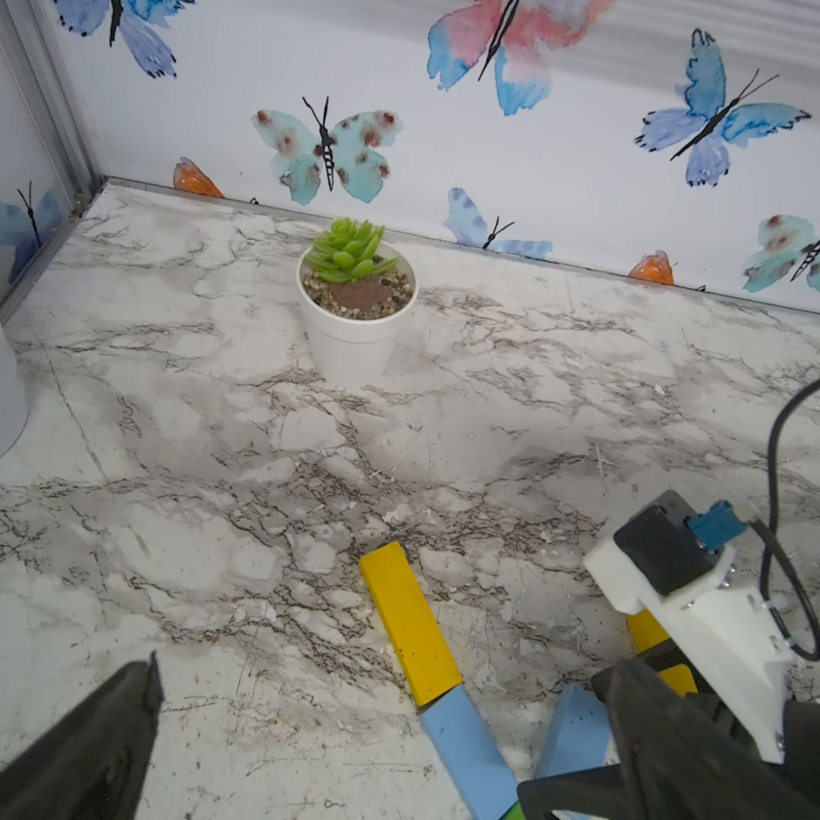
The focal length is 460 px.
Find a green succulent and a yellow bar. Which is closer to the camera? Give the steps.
Green succulent: at (342, 251), depth ≈ 31.8 cm
Yellow bar: at (424, 656), depth ≈ 28.5 cm
Comparison: 28.5 < 31.8
Answer: yellow bar
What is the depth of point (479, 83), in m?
0.426
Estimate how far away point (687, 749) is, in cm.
7.0
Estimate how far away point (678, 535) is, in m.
0.193
